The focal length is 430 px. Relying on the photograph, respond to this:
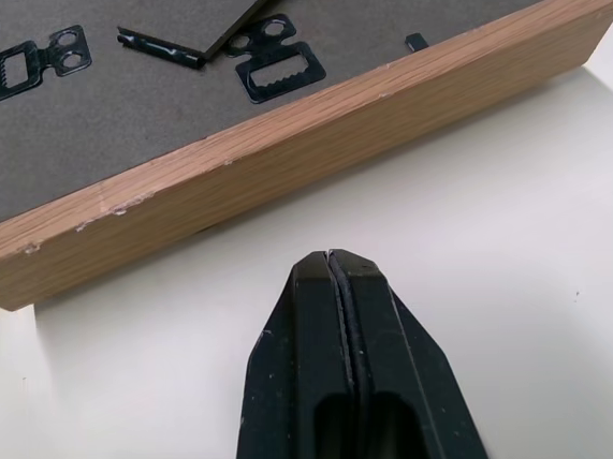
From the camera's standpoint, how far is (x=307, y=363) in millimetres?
61

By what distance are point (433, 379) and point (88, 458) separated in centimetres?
9.2

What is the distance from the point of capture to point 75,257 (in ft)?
0.358

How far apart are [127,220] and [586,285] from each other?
0.123 m

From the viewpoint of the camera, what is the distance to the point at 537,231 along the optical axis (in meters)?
0.123

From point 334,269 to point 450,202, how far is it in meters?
0.063

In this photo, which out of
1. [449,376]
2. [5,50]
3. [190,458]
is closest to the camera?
[449,376]

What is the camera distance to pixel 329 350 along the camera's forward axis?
0.207 feet

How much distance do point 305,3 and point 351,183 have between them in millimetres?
65

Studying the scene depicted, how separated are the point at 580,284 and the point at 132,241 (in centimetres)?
12.1

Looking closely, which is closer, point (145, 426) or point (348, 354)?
point (348, 354)

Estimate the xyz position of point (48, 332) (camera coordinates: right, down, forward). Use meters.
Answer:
(-0.075, 0.030, 0.120)

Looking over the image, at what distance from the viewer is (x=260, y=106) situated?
0.394 ft

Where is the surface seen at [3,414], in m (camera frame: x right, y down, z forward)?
(-0.082, 0.050, 0.110)

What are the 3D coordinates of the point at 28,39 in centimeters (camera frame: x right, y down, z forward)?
(-10.3, -7.0, 14.9)

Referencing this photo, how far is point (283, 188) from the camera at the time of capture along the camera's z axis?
123 millimetres

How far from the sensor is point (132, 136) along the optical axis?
120mm

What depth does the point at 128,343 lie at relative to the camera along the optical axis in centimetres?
11.7

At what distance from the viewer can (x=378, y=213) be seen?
12.9cm

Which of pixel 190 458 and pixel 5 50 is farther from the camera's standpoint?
pixel 5 50

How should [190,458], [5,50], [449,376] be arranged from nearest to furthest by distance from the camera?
[449,376]
[190,458]
[5,50]

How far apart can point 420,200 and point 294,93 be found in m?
0.049
